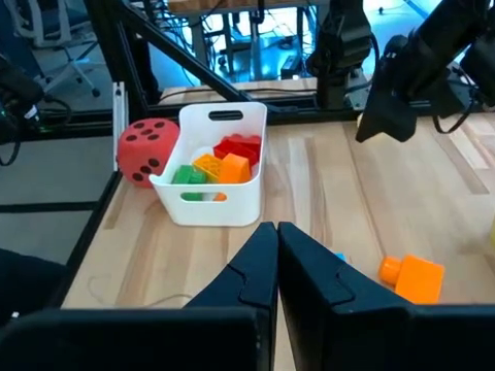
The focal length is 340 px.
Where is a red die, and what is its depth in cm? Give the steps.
Pixel: (146, 140)
Edges: (130, 180), (156, 118)
Size in the image = √((156 − 130)² + (180 − 118)²) = 67 px
True size ≈ 10.1 cm
Distance from the camera = focal length × true size ÷ size in the image = 340 × 10.1 ÷ 67 = 51.3 cm
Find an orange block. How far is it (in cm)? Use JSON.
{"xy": [415, 276], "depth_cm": 33.2}
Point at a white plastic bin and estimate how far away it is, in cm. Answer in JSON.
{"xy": [234, 211], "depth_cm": 42.0}
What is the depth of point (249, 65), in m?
2.74
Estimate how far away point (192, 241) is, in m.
0.43
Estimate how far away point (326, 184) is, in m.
0.49
